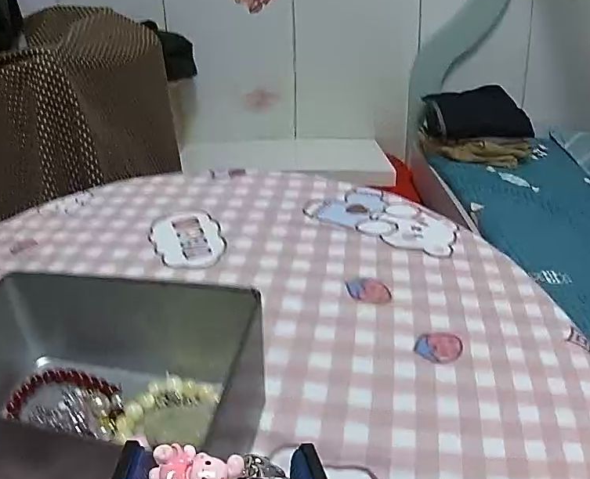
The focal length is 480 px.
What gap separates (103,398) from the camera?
0.231 m

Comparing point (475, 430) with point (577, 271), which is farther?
point (577, 271)

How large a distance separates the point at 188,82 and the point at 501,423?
1477 mm

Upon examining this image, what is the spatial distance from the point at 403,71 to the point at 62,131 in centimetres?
111.1

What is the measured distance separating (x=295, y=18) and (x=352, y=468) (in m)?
1.456

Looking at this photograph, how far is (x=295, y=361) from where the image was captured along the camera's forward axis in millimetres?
269

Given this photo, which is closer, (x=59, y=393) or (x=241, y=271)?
(x=59, y=393)

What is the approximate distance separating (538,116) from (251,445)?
1711 mm

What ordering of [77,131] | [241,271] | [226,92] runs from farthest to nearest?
[226,92]
[77,131]
[241,271]

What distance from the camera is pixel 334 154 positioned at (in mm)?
1474

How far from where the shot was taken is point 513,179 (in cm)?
125.2

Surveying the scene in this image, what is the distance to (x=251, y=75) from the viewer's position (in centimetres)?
150.7

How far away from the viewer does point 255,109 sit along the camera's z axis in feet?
5.130

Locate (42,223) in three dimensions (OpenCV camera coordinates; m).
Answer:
(-0.245, -0.024, 0.432)

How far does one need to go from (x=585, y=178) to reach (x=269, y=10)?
1.096m

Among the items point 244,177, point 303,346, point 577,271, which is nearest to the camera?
point 303,346

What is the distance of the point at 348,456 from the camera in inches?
8.35

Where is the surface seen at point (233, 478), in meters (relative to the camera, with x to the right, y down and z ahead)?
(-0.015, 0.063, 0.116)

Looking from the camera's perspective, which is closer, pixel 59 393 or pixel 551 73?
pixel 59 393

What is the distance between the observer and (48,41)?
112.1 cm

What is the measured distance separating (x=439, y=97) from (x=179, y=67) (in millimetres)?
763

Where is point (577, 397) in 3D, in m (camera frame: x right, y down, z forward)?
(0.172, 0.082, 0.241)

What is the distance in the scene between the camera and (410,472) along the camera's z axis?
20.4cm
